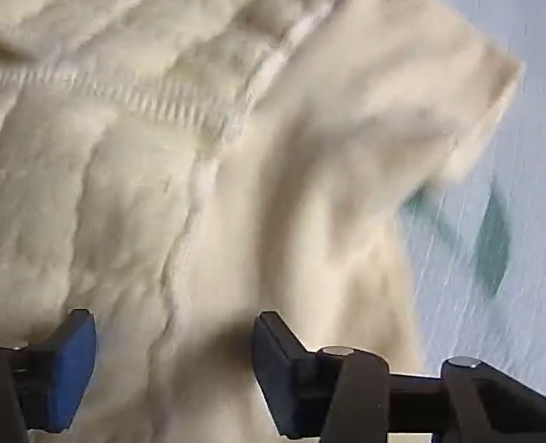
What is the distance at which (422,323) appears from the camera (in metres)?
0.180

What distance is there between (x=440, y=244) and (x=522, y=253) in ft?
0.108

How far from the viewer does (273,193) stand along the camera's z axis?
173mm

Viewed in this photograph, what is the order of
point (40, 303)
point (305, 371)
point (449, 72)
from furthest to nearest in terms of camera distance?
point (449, 72) → point (40, 303) → point (305, 371)

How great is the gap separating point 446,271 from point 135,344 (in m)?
0.106

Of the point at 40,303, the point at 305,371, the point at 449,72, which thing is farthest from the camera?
the point at 449,72

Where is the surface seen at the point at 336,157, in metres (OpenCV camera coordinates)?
(0.020, -0.020, 0.181)

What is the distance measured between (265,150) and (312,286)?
4.7cm

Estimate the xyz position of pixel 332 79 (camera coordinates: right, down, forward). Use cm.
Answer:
(2.1, -4.8, 19.7)

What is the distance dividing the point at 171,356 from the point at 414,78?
0.404 ft

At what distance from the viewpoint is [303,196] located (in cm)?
17.2

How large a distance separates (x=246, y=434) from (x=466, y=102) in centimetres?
13.3

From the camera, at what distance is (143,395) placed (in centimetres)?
13.7

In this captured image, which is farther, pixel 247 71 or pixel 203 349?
pixel 247 71

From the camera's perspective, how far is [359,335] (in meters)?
0.157

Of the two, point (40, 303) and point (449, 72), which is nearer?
point (40, 303)

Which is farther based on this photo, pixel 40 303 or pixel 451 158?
pixel 451 158

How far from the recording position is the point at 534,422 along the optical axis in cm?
7.6

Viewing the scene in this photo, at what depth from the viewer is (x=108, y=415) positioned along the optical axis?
0.134 metres

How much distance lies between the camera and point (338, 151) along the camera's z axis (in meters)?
0.182

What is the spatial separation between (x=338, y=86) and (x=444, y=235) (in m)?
0.062

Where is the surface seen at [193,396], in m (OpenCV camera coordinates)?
(-0.019, 0.043, 0.139)

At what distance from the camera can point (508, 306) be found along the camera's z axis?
0.186m
